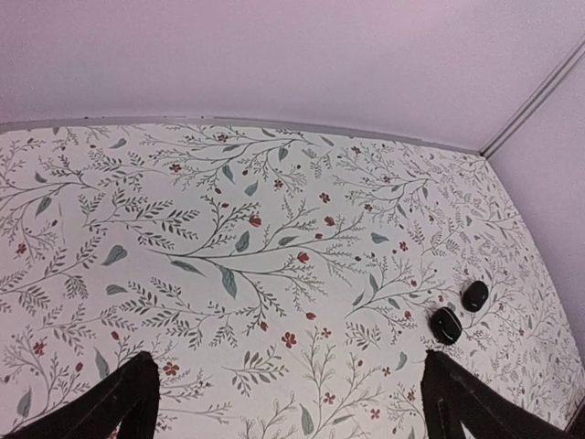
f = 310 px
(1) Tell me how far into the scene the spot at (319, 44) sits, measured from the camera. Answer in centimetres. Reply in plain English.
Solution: The spot at (319, 44) appears at a camera distance of 40.9 cm.
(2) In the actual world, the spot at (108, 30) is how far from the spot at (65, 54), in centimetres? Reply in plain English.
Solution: The 3D distance between the spot at (108, 30) and the spot at (65, 54) comes to 6.9 cm.
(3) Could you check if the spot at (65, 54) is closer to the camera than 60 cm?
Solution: Yes
